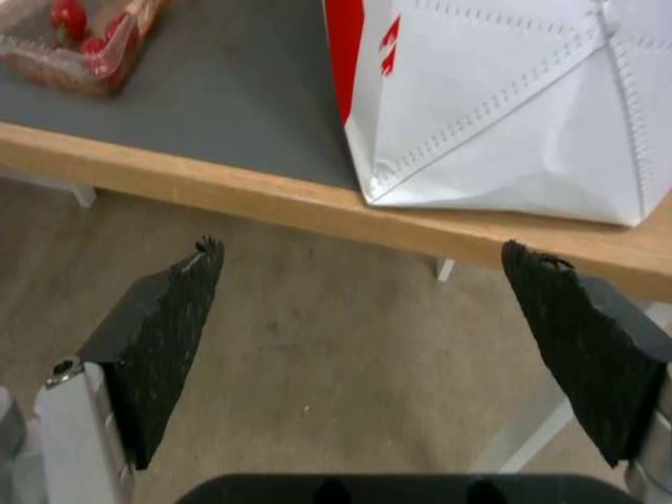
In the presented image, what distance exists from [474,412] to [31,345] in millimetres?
1291

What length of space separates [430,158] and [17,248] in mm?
1417

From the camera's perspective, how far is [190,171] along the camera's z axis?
0.816 ft

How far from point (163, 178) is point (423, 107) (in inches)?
7.40

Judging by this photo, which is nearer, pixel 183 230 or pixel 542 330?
pixel 542 330

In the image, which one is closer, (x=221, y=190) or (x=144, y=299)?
(x=144, y=299)

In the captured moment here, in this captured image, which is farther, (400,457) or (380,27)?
(400,457)

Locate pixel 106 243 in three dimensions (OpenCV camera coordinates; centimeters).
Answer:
(-77.6, -1.8, 113.8)

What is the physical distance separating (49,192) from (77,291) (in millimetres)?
385

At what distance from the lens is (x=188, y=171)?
0.249 metres

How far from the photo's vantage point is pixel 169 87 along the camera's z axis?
29.4cm

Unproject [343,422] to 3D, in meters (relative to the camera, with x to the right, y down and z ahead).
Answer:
(0.018, 0.360, 0.952)

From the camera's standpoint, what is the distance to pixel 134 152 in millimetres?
254

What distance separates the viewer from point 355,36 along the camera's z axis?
19.9cm

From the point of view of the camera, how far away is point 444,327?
1110mm

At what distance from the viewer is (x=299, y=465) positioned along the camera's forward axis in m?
0.884

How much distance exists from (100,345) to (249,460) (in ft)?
3.039

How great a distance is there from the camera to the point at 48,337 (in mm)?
986

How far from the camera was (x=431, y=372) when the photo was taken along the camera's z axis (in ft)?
3.407

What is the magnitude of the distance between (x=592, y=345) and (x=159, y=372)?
10.9 cm

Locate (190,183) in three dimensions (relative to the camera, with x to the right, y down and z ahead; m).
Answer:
(-0.108, -0.037, 0.251)

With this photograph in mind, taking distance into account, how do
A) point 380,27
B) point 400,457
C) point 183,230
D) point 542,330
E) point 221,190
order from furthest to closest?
1. point 183,230
2. point 400,457
3. point 221,190
4. point 380,27
5. point 542,330

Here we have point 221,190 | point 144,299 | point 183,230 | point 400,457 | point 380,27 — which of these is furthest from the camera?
point 183,230
